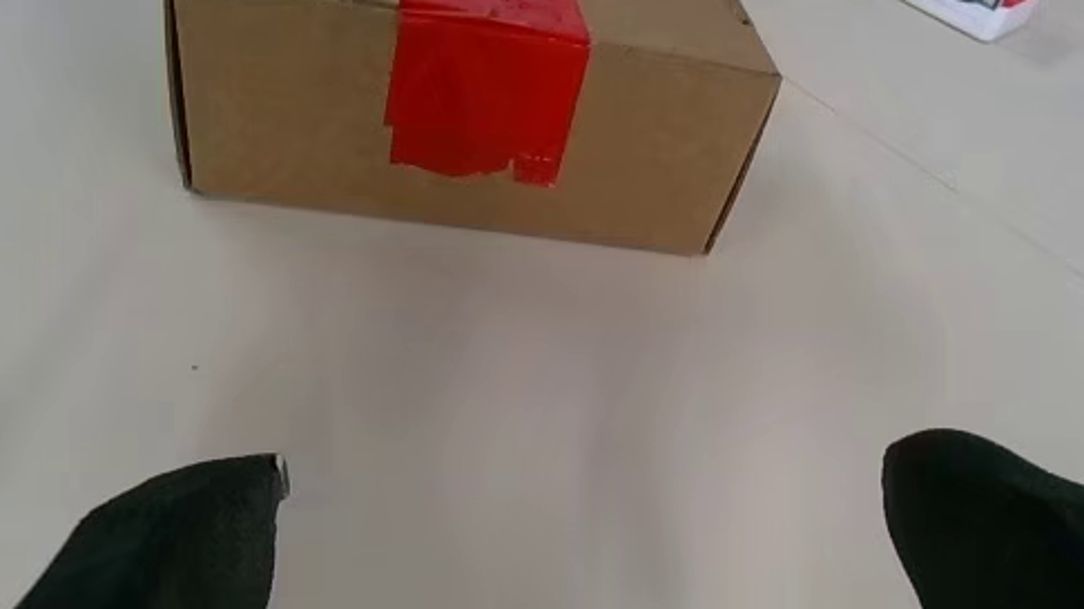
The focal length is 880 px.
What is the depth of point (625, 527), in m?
0.195
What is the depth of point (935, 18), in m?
0.488
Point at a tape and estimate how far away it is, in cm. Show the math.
Position in the image: (487, 59)
Endpoints: (395, 54), (585, 73)
Apparent size = √((585 - 395)² + (73 - 54)²) = 191 px
Actual size ≈ 4.7 cm
Depth = focal length · actual size / apparent size = 880 · 4.7 / 191 = 21.7 cm
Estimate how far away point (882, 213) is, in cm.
32.1
